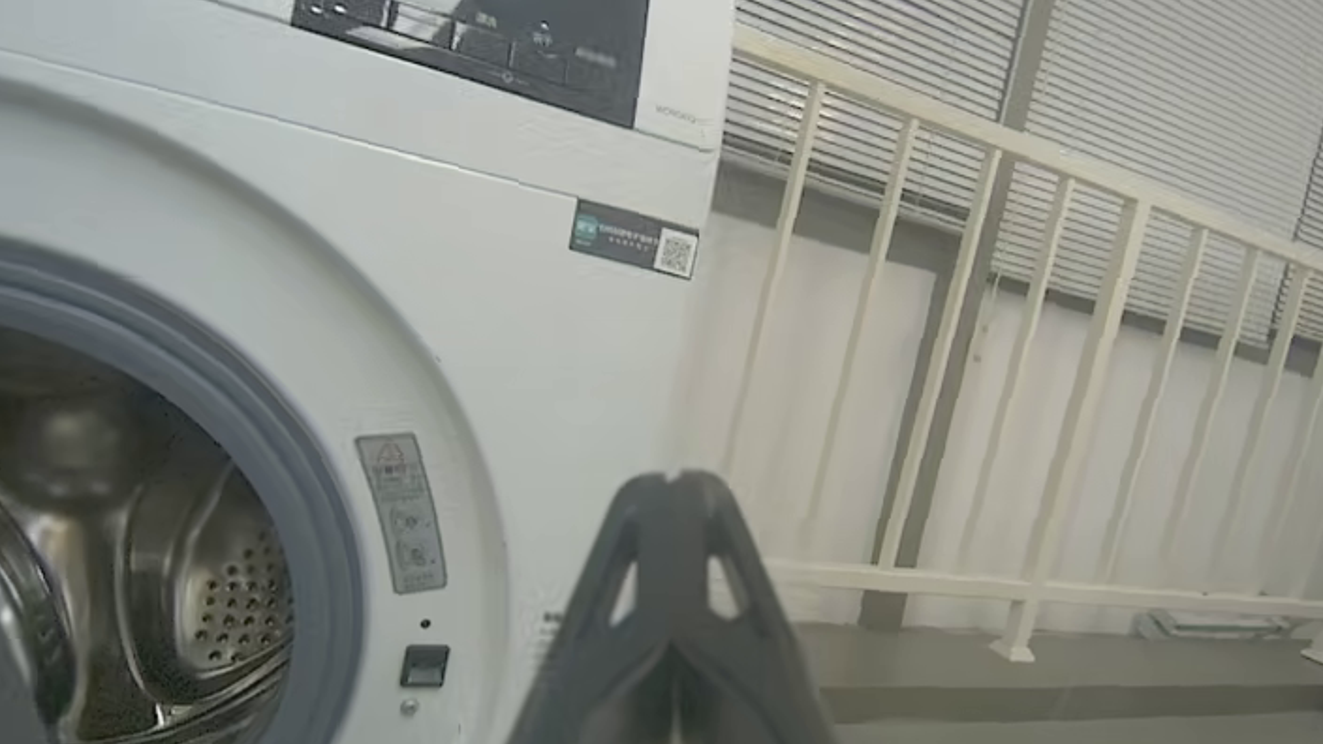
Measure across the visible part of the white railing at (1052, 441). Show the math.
Actual size ~ 68.2 cm
Edges: (999, 597), (1144, 180)
Size in the image = sqrt((1144 - 999)**2 + (597 - 180)**2) = 441 px
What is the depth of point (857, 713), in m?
1.43
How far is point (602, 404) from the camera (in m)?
0.44
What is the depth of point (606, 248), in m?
0.43
